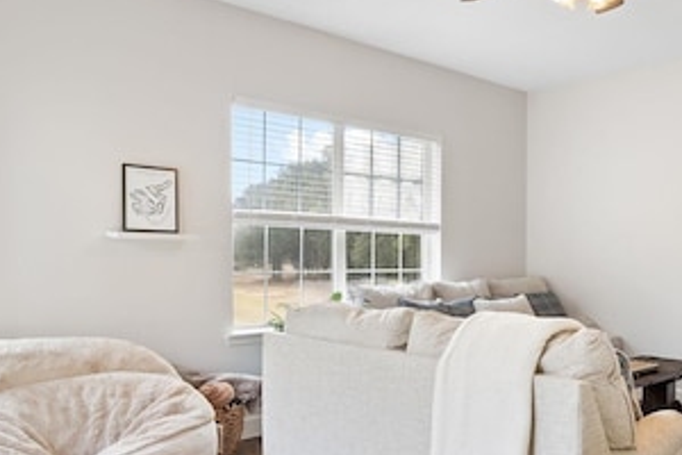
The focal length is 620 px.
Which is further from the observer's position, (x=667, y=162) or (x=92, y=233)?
(x=667, y=162)

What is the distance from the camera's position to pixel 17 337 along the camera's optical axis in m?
3.31

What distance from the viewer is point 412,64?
16.4 feet

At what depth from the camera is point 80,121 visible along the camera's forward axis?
356 centimetres

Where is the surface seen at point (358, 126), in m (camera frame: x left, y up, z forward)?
(-0.16, 0.75, 4.69)

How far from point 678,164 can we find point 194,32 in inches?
140

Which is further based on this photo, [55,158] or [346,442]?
[55,158]

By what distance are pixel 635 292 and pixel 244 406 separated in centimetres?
316

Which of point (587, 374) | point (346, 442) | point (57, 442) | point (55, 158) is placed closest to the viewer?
point (587, 374)

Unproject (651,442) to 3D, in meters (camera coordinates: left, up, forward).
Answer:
(-0.96, -0.66, 1.75)

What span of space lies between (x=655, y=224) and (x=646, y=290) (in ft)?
1.76

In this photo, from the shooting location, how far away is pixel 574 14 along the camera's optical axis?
3813mm

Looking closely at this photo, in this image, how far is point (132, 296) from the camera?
3.69 metres

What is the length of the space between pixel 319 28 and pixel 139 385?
2642 millimetres

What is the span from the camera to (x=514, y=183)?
18.4 feet

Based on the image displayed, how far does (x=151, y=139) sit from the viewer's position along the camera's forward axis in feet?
12.4

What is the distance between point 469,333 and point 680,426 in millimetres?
808

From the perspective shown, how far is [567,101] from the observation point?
5317 mm

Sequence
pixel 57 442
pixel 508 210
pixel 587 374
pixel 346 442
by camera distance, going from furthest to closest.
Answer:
1. pixel 508 210
2. pixel 57 442
3. pixel 346 442
4. pixel 587 374

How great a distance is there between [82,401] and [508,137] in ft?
13.4

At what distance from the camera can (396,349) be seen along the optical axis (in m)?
2.15

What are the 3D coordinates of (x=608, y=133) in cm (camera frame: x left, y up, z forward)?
(-227, 80, 496)

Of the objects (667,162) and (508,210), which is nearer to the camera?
(667,162)
